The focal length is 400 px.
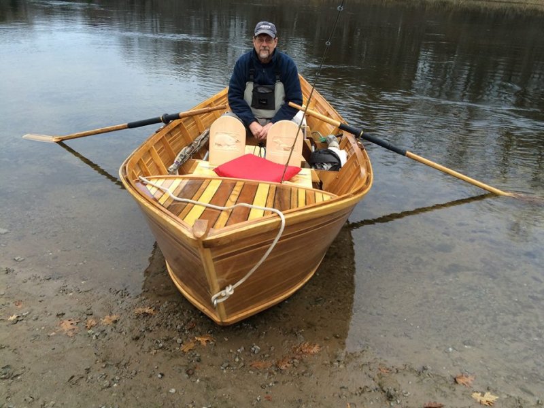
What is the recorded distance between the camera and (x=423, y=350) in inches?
151

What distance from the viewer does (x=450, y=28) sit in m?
25.6

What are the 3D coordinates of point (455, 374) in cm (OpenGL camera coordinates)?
(164, -152, -361)

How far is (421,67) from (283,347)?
15509 millimetres

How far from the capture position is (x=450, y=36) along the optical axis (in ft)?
75.6

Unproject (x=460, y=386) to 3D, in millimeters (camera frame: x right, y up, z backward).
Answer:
(1626, -1573, -3482)

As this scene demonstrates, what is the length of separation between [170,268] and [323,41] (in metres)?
19.5

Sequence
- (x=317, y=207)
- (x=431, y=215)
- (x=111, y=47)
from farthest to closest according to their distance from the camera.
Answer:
(x=111, y=47) → (x=431, y=215) → (x=317, y=207)

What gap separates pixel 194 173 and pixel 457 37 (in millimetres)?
23149

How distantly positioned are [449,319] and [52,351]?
3.87 m

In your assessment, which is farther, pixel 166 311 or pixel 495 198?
pixel 495 198

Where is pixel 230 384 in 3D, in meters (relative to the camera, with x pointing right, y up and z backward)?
(-0.35, -1.50, -3.35)

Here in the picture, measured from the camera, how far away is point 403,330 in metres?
4.09

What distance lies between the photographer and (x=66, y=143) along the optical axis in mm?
8227

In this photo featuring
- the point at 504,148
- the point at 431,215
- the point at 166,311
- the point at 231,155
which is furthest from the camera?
the point at 504,148

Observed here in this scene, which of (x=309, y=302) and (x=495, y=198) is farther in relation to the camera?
(x=495, y=198)

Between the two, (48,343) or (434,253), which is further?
(434,253)

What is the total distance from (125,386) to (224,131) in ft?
10.5

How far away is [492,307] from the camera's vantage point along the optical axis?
447 cm

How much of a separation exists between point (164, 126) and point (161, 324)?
3091 millimetres

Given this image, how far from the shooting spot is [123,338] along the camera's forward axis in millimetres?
3734

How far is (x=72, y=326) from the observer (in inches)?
151

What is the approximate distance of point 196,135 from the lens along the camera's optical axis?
7.05 m
